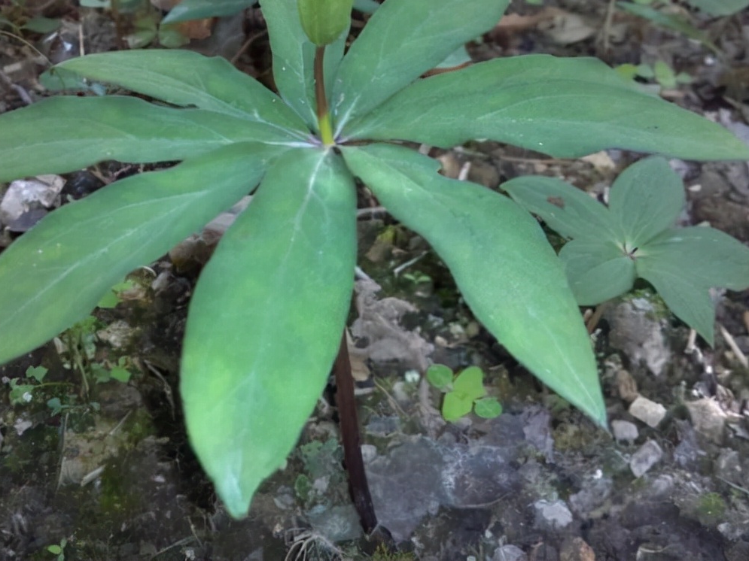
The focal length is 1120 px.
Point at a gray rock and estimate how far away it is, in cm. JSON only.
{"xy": [437, 479], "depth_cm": 40.5}
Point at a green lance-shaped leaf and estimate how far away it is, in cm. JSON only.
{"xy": [547, 113], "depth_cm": 31.0}
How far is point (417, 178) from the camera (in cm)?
30.6
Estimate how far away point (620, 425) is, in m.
0.423
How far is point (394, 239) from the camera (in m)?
0.481
